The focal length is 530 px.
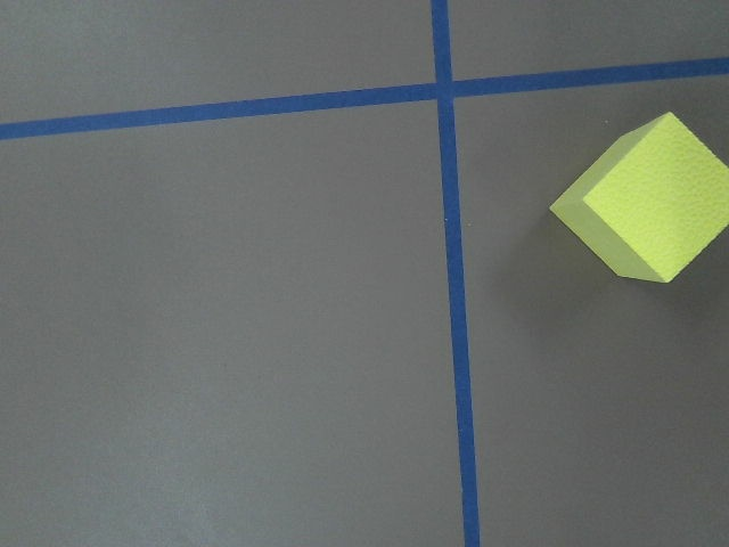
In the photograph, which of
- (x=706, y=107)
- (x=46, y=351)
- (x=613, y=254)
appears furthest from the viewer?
(x=46, y=351)

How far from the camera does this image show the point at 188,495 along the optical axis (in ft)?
1.17

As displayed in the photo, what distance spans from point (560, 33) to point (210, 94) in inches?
8.61

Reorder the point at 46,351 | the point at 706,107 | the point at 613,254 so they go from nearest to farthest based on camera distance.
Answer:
the point at 613,254
the point at 706,107
the point at 46,351

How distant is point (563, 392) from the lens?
1.100 feet

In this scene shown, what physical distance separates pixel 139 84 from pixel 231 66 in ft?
0.20

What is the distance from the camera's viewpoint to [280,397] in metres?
0.35

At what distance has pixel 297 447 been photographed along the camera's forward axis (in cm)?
34.9

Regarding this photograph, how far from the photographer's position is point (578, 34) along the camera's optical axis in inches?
12.50

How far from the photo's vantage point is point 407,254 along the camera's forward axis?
0.33 metres

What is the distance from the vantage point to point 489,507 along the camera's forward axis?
344mm

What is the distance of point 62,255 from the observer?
1.147 ft

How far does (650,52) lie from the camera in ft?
1.03

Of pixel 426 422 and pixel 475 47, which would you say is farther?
pixel 426 422

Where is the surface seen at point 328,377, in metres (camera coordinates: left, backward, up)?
(0.023, -0.344, -0.066)

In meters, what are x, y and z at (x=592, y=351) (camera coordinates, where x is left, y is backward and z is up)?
(-0.143, -0.332, -0.048)

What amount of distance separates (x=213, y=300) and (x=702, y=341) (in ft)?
1.02

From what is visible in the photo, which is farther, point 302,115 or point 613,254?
point 302,115

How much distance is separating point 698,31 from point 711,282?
5.93 inches

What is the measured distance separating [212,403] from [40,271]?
0.14m

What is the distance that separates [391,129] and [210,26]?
0.13 metres

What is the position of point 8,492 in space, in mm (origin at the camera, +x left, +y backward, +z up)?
(248, -366, -151)

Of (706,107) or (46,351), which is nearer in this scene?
(706,107)
